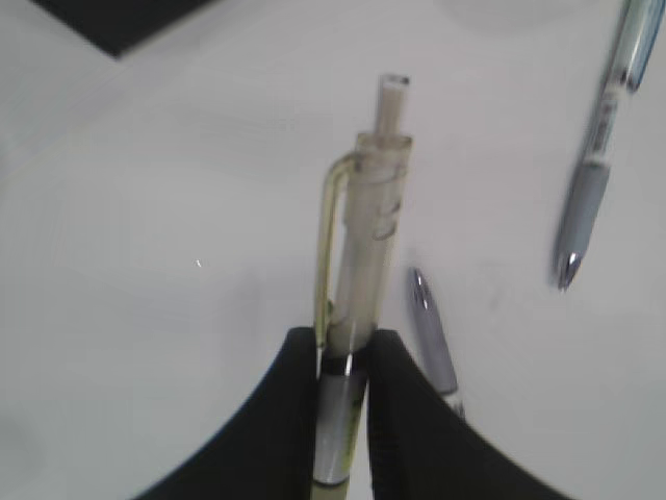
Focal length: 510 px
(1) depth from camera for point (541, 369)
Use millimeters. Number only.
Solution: 239
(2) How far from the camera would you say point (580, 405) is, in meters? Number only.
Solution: 0.241
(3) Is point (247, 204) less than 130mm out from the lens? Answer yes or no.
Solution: No.
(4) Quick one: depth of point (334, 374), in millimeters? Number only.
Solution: 113
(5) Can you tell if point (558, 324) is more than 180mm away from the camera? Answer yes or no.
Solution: Yes.
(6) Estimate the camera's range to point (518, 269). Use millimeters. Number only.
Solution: 235
